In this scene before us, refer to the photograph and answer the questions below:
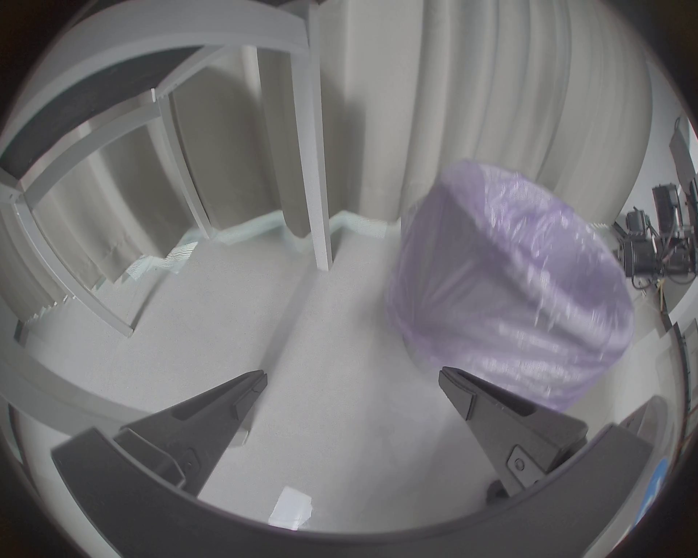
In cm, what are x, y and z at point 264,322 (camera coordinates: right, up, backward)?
(-14.4, -7.6, -30.9)

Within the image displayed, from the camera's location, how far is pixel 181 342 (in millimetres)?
277

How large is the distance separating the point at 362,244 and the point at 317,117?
293 millimetres

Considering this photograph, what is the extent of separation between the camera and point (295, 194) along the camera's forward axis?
338 mm

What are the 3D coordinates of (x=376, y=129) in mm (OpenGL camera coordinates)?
(57, 295, -309)

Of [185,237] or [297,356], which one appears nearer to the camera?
[297,356]

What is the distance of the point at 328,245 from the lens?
344 millimetres

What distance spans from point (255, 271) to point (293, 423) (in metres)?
0.30

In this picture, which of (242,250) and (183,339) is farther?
(242,250)

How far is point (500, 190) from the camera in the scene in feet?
0.59

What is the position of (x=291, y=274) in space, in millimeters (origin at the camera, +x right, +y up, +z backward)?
(-116, 9, -379)

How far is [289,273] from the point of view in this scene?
38.2cm

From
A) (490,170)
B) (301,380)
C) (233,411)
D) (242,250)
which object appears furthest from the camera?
(242,250)

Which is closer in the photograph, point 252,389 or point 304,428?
point 252,389

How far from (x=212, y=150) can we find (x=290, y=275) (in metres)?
0.33

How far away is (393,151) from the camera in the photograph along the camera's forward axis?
33.1cm

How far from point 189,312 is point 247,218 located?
0.28m

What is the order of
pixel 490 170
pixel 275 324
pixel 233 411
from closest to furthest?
pixel 233 411, pixel 490 170, pixel 275 324

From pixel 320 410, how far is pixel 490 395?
0.790 feet

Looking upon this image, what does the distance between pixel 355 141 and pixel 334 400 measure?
472 mm

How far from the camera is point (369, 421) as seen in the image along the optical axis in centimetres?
21.6

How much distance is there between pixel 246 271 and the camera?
0.39 meters

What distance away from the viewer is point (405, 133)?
29.6 centimetres
